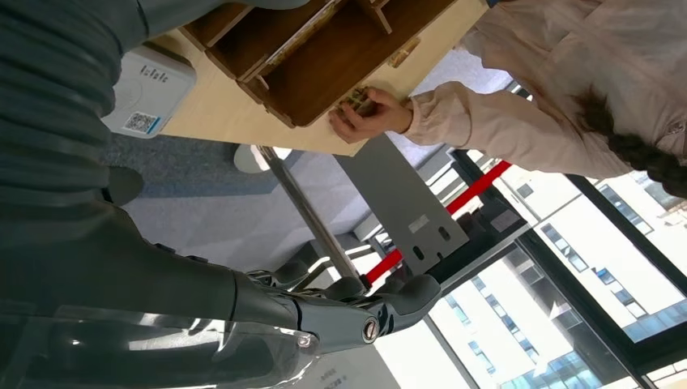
For this image, determine the depth of pixel (559, 90). Measure in m.
Answer: The scene depth at pixel (559, 90) is 0.70 metres.
For this image, determine the depth of pixel (257, 237). Measure in m.
Answer: The scene depth at pixel (257, 237) is 2.63 metres.
For this image, determine the depth of pixel (548, 144). Measure in m.
Answer: The scene depth at pixel (548, 144) is 0.69 metres.
For this image, determine the depth of pixel (561, 250). Measure in m.
Answer: The scene depth at pixel (561, 250) is 3.18 metres.
For this image, determine the depth of pixel (606, 327). Measure in m.
Answer: The scene depth at pixel (606, 327) is 2.84 metres.
